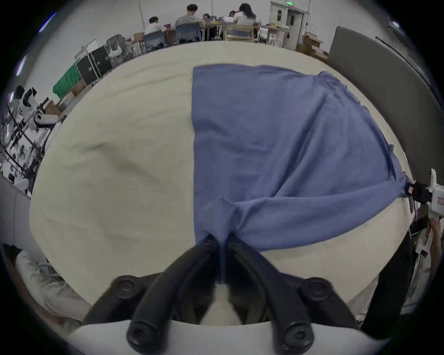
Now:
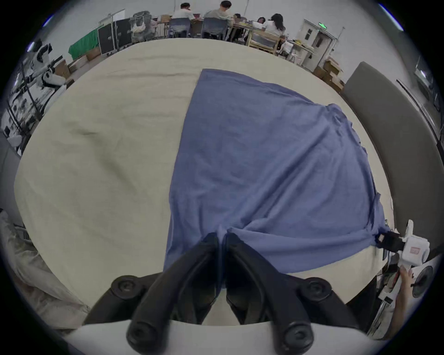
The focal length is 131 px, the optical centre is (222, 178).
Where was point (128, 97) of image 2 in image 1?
[129, 106]
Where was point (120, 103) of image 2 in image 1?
[123, 113]
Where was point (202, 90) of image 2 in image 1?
[199, 83]
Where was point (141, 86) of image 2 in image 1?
[139, 95]
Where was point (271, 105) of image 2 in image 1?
[267, 83]
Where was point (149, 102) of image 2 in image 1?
[152, 105]
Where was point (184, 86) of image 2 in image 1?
[181, 84]
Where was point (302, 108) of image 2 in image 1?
[296, 81]
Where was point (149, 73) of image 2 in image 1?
[143, 83]
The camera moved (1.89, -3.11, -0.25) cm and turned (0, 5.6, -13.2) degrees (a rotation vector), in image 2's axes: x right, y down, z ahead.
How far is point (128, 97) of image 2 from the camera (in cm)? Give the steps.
Same point in image 1: (129, 106)
Lens distortion: too large to triangulate
Depth ≈ 21.5 cm
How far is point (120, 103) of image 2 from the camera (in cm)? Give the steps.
Same point in image 1: (123, 113)
Lens distortion: too large to triangulate
Depth ≈ 20.4 cm
